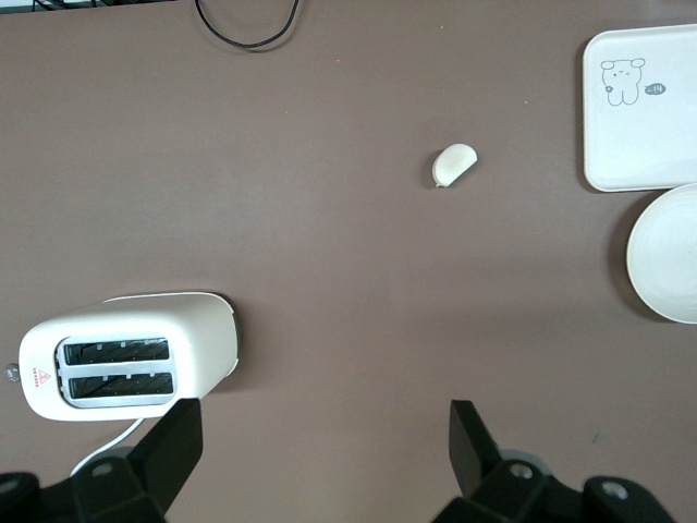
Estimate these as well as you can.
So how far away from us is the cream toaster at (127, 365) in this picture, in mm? 537 millimetres
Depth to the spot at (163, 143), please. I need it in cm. 63.0 centimetres
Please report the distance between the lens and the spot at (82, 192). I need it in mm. 641 millimetres
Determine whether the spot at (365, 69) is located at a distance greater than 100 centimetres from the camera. no
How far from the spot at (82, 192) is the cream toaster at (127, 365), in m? 0.291 metres
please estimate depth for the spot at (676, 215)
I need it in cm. 60.3 centimetres
